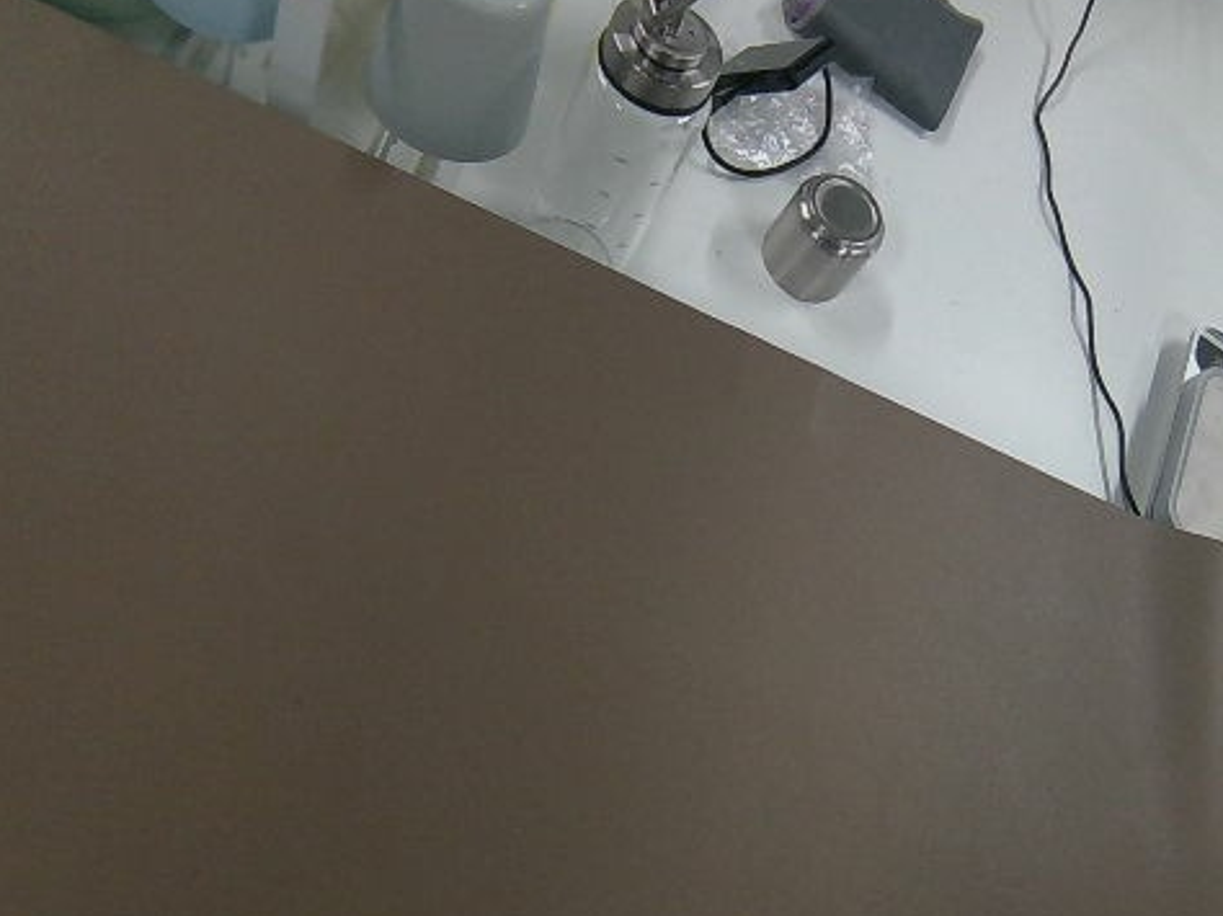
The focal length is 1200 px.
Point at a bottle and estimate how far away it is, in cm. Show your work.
Pixel: (638, 107)
Edge pixels: (585, 76), (698, 128)
Span in the image = sqrt((698 - 585)**2 + (128 - 76)**2) = 124 px
True span ~ 5.2 cm
Depth = focal length * true span / span in the image = 1200 * 5.2 / 124 = 50.3 cm
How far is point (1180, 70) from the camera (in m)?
0.96
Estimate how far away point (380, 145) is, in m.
0.56
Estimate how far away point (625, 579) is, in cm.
47.5
